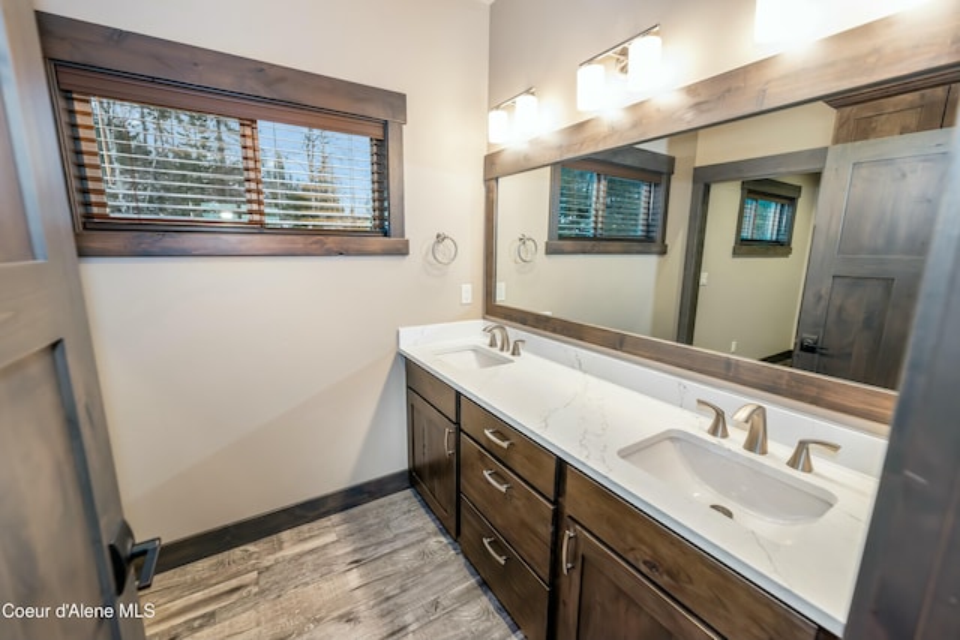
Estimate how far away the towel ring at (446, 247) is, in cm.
225.4
